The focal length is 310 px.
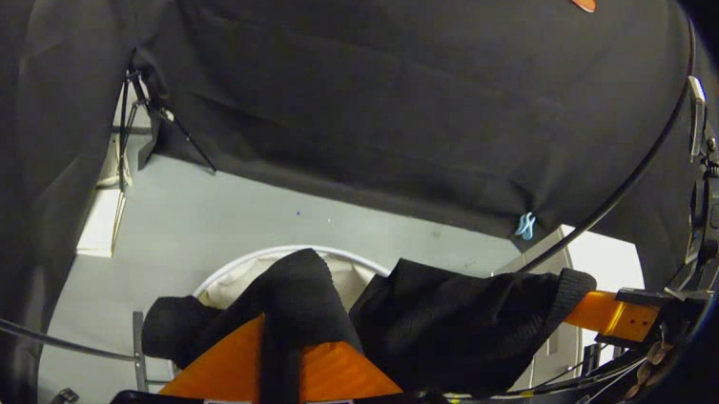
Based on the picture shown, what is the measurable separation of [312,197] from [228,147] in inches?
14.85

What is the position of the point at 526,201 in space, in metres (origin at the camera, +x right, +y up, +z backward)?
(0.664, -0.009, -1.065)

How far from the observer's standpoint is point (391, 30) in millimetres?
706

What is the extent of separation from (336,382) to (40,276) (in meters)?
0.935

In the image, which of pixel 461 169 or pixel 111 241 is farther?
pixel 461 169

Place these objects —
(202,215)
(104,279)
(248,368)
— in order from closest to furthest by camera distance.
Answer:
(248,368) < (104,279) < (202,215)

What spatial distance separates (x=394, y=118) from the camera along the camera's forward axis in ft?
3.086

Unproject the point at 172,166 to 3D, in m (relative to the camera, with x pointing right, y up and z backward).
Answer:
(-0.681, 0.146, -0.957)

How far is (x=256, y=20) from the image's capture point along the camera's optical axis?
2.132 feet

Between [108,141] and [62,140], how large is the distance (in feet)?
0.628

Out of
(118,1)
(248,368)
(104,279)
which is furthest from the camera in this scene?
(104,279)

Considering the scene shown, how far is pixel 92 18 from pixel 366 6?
29.21 inches

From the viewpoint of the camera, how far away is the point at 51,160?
0.481m

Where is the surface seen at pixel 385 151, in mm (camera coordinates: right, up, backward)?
(96, 195, -1055)

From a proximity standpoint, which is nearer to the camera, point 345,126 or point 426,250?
point 345,126

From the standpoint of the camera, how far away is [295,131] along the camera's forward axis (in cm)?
99.1

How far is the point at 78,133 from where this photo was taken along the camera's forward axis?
0.560m

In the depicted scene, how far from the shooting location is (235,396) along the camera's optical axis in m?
0.079

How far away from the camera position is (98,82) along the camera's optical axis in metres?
0.552

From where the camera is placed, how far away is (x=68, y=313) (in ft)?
1.693

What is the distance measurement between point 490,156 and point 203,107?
3.256 feet

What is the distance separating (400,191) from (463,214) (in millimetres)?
293

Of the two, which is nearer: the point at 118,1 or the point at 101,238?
the point at 118,1
